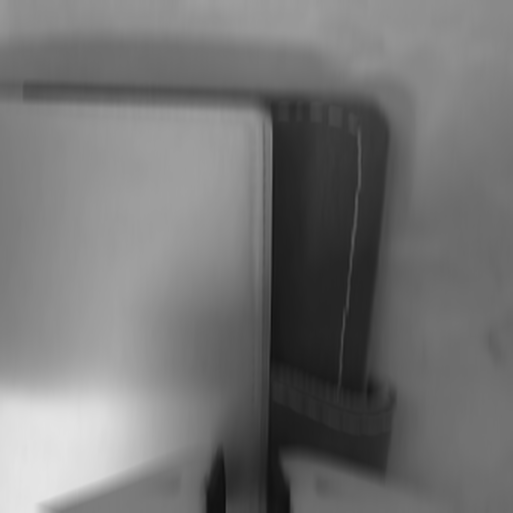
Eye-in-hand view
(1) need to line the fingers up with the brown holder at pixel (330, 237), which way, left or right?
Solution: Right
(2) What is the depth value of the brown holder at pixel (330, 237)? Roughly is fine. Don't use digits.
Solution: Eighty-five millimetres
